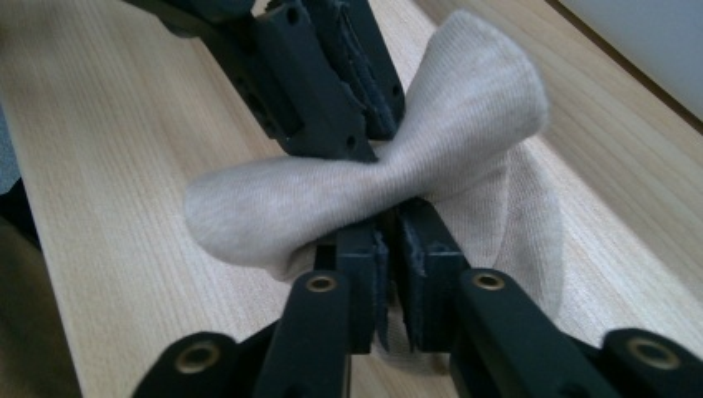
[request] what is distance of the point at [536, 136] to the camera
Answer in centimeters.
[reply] 13.1 centimeters.
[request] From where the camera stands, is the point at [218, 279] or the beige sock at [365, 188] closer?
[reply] The beige sock at [365, 188].
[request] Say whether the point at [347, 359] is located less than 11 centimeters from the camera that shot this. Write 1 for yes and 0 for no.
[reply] 1
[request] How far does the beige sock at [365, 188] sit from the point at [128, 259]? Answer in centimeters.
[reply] 10.2 centimeters.
